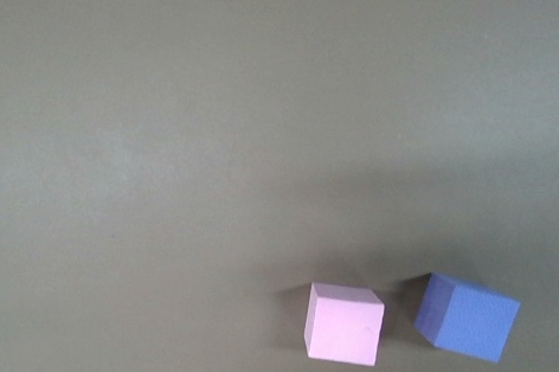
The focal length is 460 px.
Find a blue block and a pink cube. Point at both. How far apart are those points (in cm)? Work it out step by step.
Blue block: at (464, 316), depth ≈ 41.8 cm
Pink cube: at (344, 325), depth ≈ 43.0 cm
Gap in the image plane ≈ 10.9 cm
Depth gap = 43.0 - 41.8 = 1.2 cm
Total distance = sqrt(gap in the image plane^2 + depth gap^2) = sqrt(10.9^2 + 1.2^2) = 11.0 cm
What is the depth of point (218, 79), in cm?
46.2
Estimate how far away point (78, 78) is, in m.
0.474
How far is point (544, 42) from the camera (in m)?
0.433
